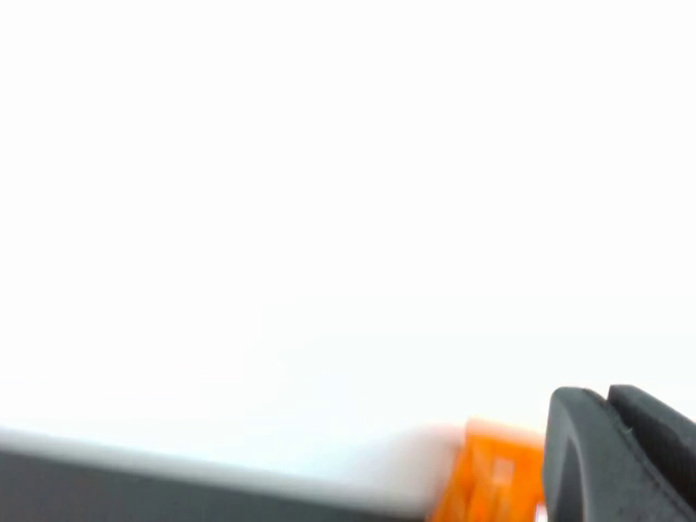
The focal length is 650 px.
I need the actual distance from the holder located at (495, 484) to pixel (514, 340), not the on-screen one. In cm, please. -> Roughly 13.8 cm in a straight line.
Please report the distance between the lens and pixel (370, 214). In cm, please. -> Somewhere near 58.3 cm.
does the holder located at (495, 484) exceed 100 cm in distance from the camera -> no
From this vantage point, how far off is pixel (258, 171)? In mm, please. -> It's 559 mm away.
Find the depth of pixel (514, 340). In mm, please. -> About 643 mm from the camera.
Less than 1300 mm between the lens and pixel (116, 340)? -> yes
